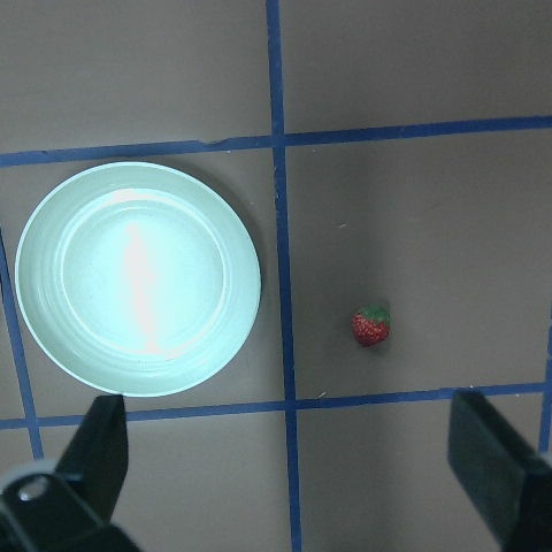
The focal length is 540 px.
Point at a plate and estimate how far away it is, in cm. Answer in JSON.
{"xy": [138, 267], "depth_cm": 45.1}
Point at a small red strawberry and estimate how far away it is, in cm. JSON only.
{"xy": [370, 321], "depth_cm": 44.9}
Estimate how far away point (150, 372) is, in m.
0.467
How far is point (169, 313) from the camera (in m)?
0.461
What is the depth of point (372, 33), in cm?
41.2
